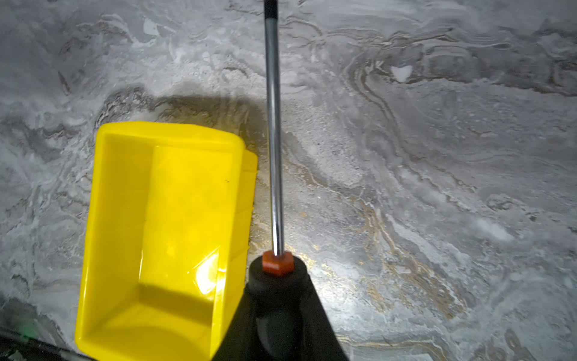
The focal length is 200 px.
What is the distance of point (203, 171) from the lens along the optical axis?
27.5 cm

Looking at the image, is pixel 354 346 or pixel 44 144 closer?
pixel 354 346

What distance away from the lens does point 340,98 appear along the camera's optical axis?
0.242m

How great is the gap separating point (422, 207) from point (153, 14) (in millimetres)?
441

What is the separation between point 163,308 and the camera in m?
0.279

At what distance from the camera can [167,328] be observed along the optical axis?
25.5 centimetres

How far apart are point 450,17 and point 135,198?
16.78 inches

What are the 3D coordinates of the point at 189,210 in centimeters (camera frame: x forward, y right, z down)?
(27.8, -12.4, 4.5)

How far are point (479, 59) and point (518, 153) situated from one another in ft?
0.323

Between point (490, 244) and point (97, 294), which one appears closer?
point (490, 244)

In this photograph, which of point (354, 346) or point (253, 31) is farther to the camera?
point (253, 31)

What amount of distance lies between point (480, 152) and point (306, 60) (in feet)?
0.696

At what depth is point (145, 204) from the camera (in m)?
0.286

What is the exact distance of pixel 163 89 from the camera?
0.297m

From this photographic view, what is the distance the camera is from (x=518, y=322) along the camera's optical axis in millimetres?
200

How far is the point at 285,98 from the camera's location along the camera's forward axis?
0.842ft

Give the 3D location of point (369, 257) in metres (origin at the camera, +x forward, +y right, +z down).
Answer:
(0.231, 0.102, 0.088)

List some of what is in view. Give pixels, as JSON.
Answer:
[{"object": "screwdriver", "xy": [275, 156]}]
